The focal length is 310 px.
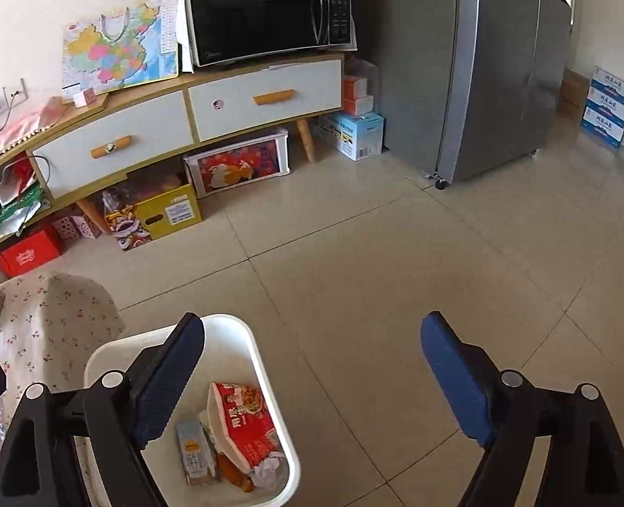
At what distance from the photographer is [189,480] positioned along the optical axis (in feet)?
1.22

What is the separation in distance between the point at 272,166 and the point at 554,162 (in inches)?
52.18

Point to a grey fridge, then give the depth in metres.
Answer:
(489,36), 0.562 metres

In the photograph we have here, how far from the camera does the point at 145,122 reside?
67.2 cm

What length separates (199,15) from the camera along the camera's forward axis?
52.4 cm

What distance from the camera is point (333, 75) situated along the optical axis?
835 millimetres

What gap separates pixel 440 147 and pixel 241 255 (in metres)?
0.67

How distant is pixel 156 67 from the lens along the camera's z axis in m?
0.70

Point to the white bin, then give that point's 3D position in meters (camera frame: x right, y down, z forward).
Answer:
(224, 357), at (-0.112, 0.135, 0.370)

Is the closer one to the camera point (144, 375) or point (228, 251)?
point (144, 375)

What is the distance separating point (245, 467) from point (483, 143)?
1040 mm

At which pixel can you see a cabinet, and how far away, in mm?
[190,115], 727 mm

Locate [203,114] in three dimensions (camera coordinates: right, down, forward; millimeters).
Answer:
(-300, -376, 744)

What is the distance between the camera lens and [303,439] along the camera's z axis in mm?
464

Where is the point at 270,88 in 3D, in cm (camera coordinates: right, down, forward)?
(-11.9, -46.7, 78.2)

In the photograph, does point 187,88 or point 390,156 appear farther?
point 390,156

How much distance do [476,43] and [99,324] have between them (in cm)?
104.6

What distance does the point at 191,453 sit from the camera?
40.9cm

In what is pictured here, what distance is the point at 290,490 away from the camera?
0.20 metres

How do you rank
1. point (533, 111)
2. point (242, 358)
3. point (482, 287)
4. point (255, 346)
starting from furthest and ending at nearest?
point (533, 111)
point (482, 287)
point (242, 358)
point (255, 346)

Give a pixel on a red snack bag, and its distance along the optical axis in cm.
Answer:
(245, 424), 39.7 cm
